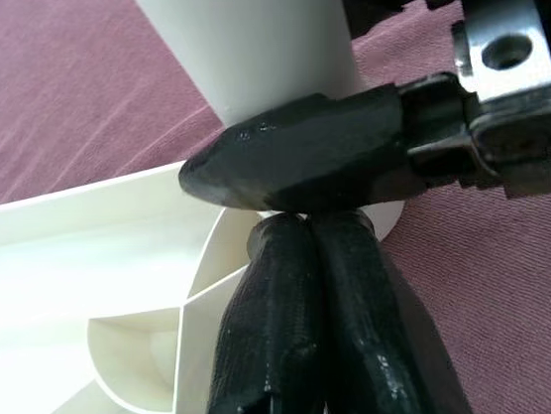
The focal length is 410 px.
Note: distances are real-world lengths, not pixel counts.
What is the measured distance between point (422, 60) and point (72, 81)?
0.232 meters

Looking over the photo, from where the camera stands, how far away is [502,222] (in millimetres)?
142

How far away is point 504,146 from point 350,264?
31mm

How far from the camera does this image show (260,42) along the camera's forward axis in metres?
0.075

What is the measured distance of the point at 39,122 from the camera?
0.899 feet

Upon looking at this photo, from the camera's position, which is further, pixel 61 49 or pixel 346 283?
pixel 61 49

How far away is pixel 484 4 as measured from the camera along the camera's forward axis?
0.064 meters

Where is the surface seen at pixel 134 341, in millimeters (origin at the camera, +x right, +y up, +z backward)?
(-56, -53, -162)

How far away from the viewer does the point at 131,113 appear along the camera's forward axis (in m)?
0.239

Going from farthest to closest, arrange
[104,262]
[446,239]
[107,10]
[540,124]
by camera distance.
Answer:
[107,10], [104,262], [446,239], [540,124]

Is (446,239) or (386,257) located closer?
(386,257)

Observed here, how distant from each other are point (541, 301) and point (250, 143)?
110mm

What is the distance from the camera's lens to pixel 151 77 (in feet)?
0.802

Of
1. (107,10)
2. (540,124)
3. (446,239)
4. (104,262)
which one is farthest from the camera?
(107,10)

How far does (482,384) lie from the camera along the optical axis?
0.414ft

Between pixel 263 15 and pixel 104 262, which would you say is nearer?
pixel 263 15

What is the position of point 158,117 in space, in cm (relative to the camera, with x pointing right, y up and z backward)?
(-6.7, 5.1, -22.7)

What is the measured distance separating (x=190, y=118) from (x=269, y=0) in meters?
0.153

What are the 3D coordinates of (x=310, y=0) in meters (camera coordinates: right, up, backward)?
(0.006, 0.038, -0.073)

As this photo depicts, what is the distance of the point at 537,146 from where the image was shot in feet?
0.210

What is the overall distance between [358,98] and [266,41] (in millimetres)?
21

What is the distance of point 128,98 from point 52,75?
0.088 m

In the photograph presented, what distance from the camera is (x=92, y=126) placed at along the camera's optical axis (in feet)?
0.817
